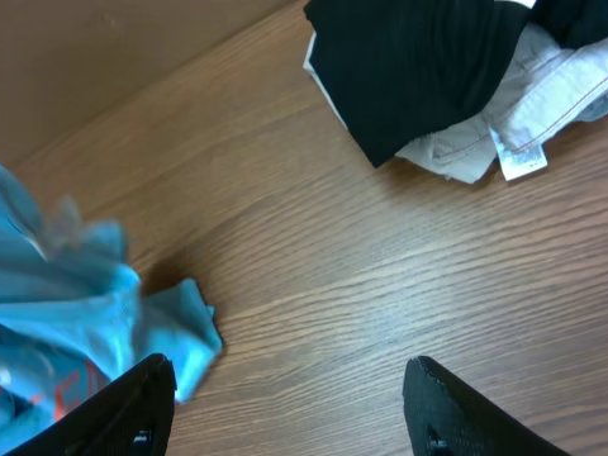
Which sits closer to the camera, point x=371, y=259 or point x=227, y=60, in this frame? point x=371, y=259
Find the distance between point x=442, y=82 and the camera. Give it in centimetres. Roughly is fine. Just the number. 30
How far is point x=484, y=240 from where the picture was taken, in centimetres? Roughly is fine. Just the number. 39
Could you estimate how far point x=297, y=96 is from the camera, in centimetres? Roughly is fine. Just the number. 51
Can you tell how far point x=234, y=169 is from the camera, in centimetres? Roughly is fine. Just the number. 51
How far do you reckon point x=371, y=259 is from point x=234, y=169, in centimetres? Roughly is fine. Just the number. 21
How far into the scene is point x=199, y=299, counting from the camera, in centimetres? Roughly is fine. Just the number. 48
How far is point x=227, y=60 located from point x=442, y=82, in centimetres? Roughly is fine. Just the number. 35
